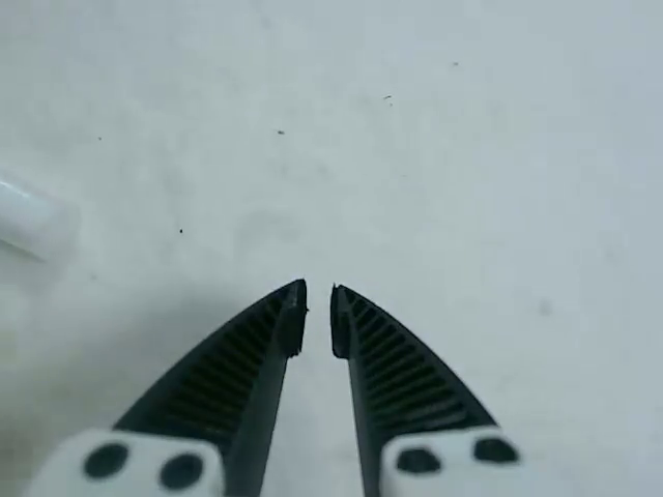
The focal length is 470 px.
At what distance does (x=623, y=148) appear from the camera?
24.5 cm

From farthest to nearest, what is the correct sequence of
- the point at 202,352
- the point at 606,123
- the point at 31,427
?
the point at 606,123 > the point at 31,427 > the point at 202,352

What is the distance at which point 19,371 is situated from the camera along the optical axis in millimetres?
158

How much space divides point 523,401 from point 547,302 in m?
0.047

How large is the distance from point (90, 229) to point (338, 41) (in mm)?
137

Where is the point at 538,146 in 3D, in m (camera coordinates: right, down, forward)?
(0.099, -0.052, 0.238)

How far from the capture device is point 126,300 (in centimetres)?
17.2

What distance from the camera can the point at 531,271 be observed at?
0.713 ft

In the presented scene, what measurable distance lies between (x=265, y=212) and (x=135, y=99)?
0.072 m

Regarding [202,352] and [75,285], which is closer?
[202,352]

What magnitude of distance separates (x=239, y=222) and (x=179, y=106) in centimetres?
5.8

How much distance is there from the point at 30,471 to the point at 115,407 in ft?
0.103

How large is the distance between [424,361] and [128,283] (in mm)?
120

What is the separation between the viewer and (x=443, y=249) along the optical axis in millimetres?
210

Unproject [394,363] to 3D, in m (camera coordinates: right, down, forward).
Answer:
(0.012, 0.026, 0.105)

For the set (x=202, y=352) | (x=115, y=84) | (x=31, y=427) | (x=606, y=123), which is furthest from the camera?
(x=606, y=123)

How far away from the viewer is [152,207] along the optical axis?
0.183 m

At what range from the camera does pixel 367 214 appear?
0.202 m

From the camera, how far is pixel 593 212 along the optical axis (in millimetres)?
232

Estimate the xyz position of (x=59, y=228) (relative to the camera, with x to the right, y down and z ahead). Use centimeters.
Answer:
(-10.5, -0.8, 17.4)

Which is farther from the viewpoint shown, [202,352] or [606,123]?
[606,123]

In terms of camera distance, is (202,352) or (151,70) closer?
(202,352)

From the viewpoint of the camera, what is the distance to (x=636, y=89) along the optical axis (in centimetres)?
25.7
